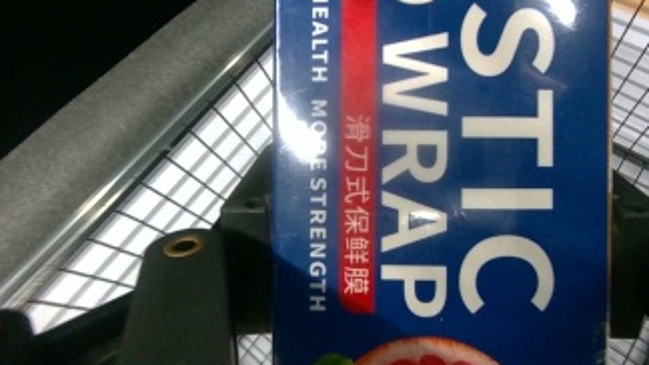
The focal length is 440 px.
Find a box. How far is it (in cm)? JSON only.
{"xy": [445, 139], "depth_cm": 6.2}
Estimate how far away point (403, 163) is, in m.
0.062
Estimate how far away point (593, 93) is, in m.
0.065
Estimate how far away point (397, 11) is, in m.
0.064
